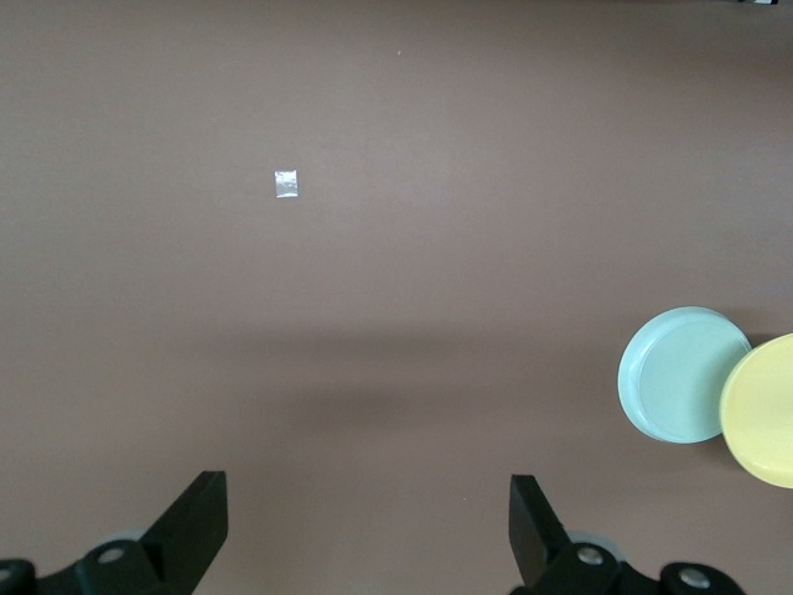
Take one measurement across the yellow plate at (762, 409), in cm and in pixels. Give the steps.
Actual span ≈ 15.4 cm
Opposite edges: (755, 347), (755, 477)
Span in the image = 477 - 347 = 130 px
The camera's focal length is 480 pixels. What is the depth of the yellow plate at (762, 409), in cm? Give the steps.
Depth = focal length * actual span / span in the image = 480 * 15.4 / 130 = 56.9 cm
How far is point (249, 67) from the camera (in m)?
0.529
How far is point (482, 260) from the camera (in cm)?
57.4
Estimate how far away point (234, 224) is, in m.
0.550
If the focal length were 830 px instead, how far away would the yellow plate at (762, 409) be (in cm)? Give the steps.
Depth = focal length * actual span / span in the image = 830 * 15.4 / 130 = 98.3 cm
